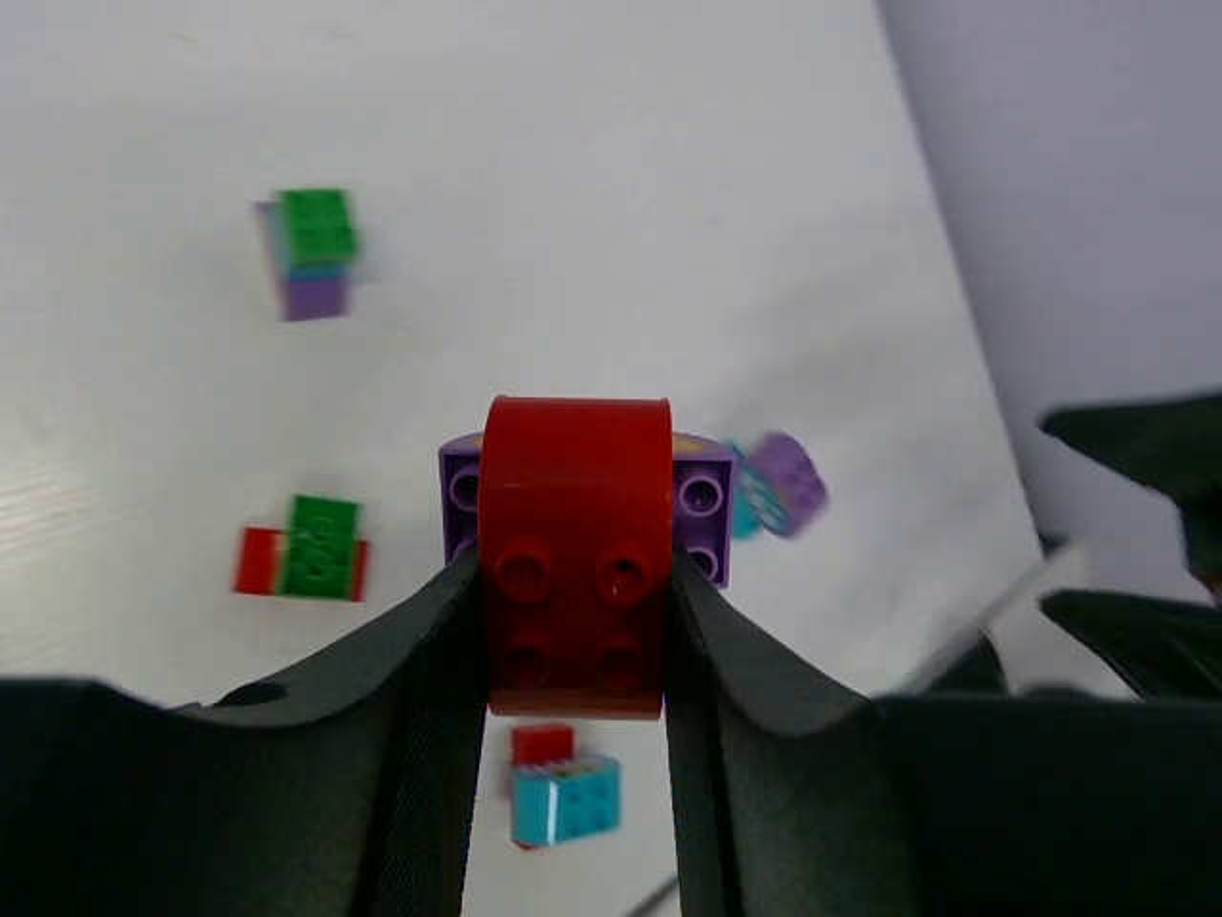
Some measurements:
(1) For a two-finger grasp, how wide is the green lego at 319,568? [millimetres]
Solution: That'd be about 31mm.
(2) Check the length of the green lego at 319,568. [millimetres]
Solution: I'd put the green lego at 319,568 at 46mm.
(3) Measure the red lego at 575,472 to the green lego at 319,568, straight line. [millimetres]
Solution: Roughly 265mm.
(4) I need the width of the red lego at 575,472. [millimetres]
Solution: Close to 31mm.
(5) Width across the purple lego at 783,486, please. [millimetres]
Solution: Close to 58mm.
